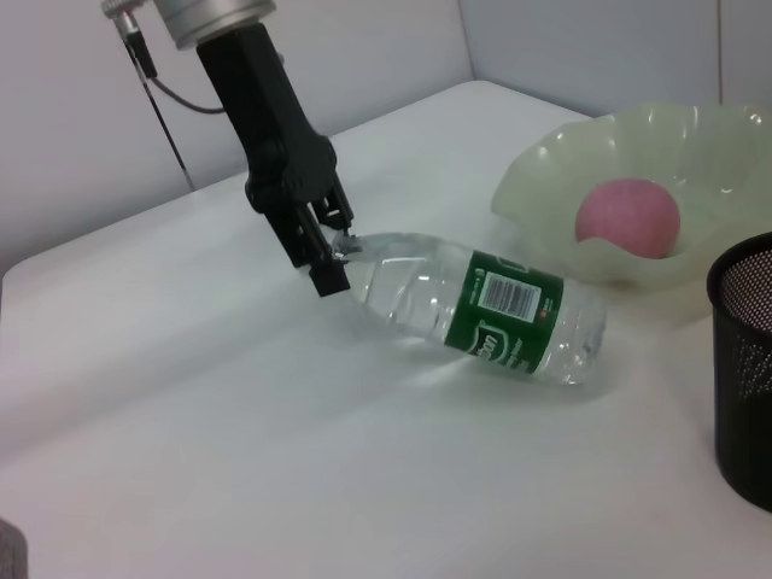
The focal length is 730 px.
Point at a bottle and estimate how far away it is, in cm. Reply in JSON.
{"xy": [534, 322], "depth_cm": 40.6}
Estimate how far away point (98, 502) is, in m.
0.454
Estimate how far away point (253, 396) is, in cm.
50.3
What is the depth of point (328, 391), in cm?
48.6
